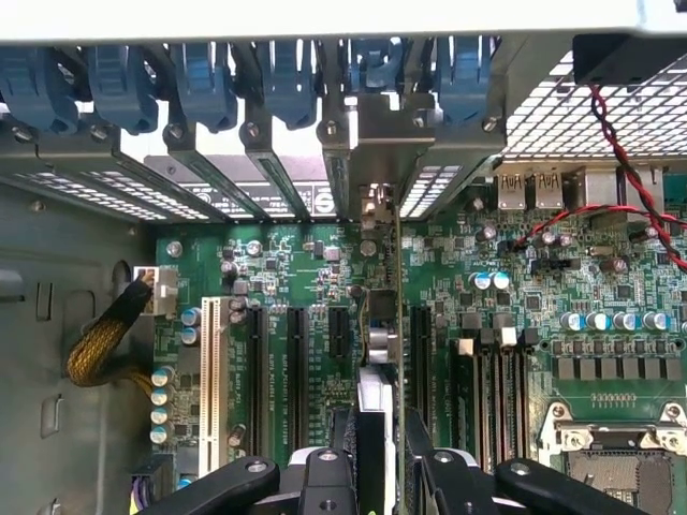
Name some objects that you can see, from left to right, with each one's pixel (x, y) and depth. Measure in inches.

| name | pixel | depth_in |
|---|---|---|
| blue plastic clip | [33, 88] | 3.8 |
| blue plastic clip | [121, 87] | 3.8 |
| cylindrical capacitor | [160, 433] | 8.1 |
| cylindrical capacitor | [160, 396] | 8.2 |
| cylindrical capacitor | [163, 376] | 8.2 |
| cylindrical capacitor | [189, 336] | 8.3 |
| cylindrical capacitor | [190, 317] | 8.3 |
| blue plastic clip | [205, 87] | 3.8 |
| white PCI slot | [213, 443] | 7.9 |
| blue plastic clip | [290, 96] | 3.8 |
| black PCIe slot | [297, 372] | 8.4 |
| blue plastic clip | [375, 63] | 3.9 |
| black PCIe slot | [420, 317] | 8.3 |
| blue plastic clip | [463, 65] | 3.7 |
| cylindrical capacitor | [481, 281] | 8.2 |
| cylindrical capacitor | [572, 322] | 8.1 |
| cylindrical capacitor | [596, 321] | 8.1 |
| cylindrical capacitor | [614, 265] | 8.0 |
| cylindrical capacitor | [620, 321] | 8.1 |
| cylindrical capacitor | [654, 321] | 8.0 |

